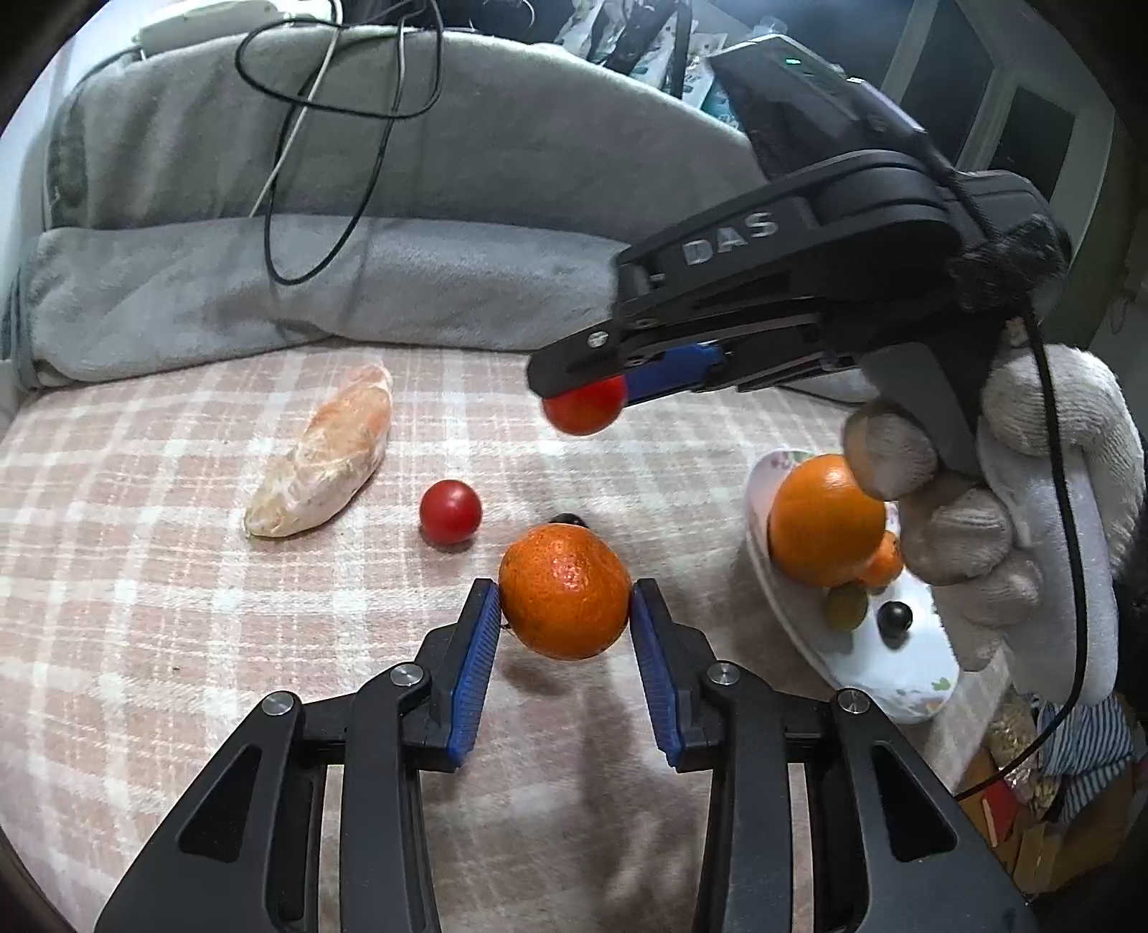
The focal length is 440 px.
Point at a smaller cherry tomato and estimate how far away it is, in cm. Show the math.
Pixel: (450, 510)
Edges: (450, 479), (450, 550)
Size in the image = 550 - 479 = 71 px
Real size: about 2.7 cm
Distance from the camera = focal length * real size / size in the image = 440 * 2.7 / 71 = 16.7 cm
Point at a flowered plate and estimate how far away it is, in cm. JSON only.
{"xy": [912, 690], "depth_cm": 15.2}
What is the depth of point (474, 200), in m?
0.240
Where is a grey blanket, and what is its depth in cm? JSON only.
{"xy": [359, 280], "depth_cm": 20.9}
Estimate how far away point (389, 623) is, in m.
0.141
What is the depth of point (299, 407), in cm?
19.1
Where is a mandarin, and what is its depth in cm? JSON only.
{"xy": [565, 600], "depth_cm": 10.9}
